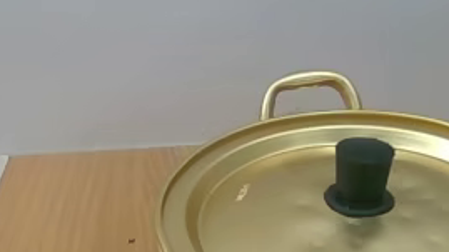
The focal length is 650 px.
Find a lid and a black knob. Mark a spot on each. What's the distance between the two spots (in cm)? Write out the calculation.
Lid: at (343, 232), depth ≈ 24.9 cm
Black knob: at (358, 194), depth ≈ 25.6 cm
Offset across the image ≈ 1.7 cm
Depth offset = 25.6 − 24.9 = 0.7 cm
Straight-line distance = √(offset across the image² + depth offset²) = √(1.7² + 0.7²) = 1.8 cm
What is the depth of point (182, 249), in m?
0.258
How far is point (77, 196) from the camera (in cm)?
43.6
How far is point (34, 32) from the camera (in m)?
0.437
